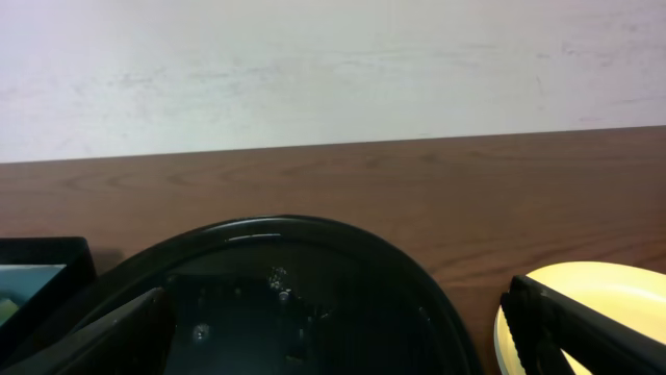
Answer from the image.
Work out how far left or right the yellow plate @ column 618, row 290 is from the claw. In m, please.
Close to 0.232 m to the right.
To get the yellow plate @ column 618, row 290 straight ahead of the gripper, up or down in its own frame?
It's down.
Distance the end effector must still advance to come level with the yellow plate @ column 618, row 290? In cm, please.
14.1 cm.
